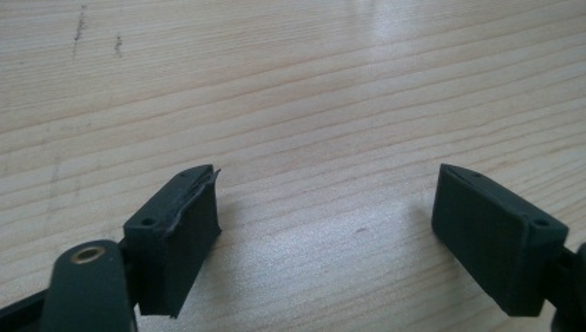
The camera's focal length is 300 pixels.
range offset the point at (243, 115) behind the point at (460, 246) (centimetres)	4.7
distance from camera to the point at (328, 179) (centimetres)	11.3
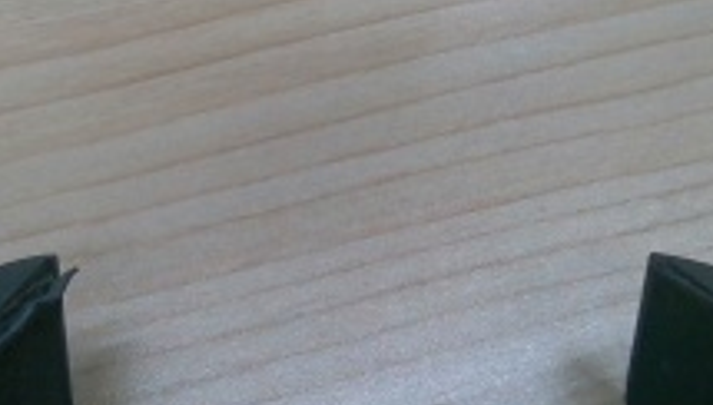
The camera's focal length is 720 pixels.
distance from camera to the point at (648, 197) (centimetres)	12.6
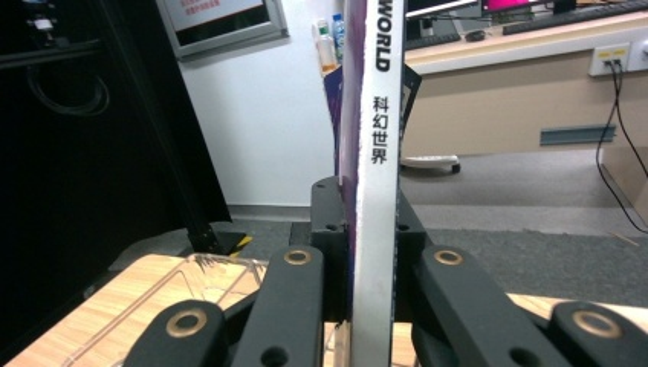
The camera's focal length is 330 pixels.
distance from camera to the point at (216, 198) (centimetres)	170.5
